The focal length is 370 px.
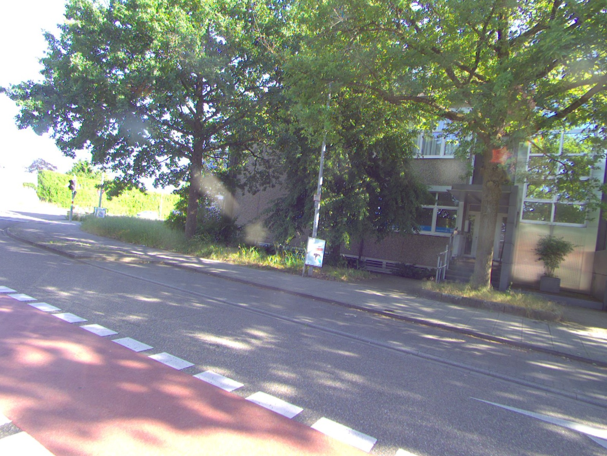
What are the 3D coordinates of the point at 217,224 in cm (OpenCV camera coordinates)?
(-406, -14, 1758)

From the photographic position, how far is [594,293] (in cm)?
1460

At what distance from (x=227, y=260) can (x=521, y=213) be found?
13.2 m

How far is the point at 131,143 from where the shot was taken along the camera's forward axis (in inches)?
637

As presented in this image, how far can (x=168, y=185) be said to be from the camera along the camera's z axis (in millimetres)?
20868

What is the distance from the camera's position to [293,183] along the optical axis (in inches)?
584

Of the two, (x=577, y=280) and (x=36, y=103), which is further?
(x=577, y=280)

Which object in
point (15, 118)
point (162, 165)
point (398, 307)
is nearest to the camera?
point (398, 307)

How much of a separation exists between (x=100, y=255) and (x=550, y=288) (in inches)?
629

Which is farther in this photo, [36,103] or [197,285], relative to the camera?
[36,103]

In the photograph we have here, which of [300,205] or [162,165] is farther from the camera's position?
[162,165]

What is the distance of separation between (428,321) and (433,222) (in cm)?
1224

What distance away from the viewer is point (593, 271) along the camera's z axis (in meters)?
15.3

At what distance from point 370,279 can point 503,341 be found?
22.9 feet

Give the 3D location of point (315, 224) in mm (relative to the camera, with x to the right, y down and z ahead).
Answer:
(462, -114, 14160)

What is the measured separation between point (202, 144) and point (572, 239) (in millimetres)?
16330

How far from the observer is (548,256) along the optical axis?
47.4 feet

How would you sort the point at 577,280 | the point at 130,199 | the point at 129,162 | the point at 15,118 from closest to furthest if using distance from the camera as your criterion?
the point at 15,118 → the point at 577,280 → the point at 129,162 → the point at 130,199

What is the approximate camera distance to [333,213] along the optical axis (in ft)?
46.5

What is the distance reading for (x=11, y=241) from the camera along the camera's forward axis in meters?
13.7

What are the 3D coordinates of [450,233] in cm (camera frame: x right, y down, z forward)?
(728, 28, 1868)

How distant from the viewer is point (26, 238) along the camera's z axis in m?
14.1

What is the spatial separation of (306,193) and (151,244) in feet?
22.6
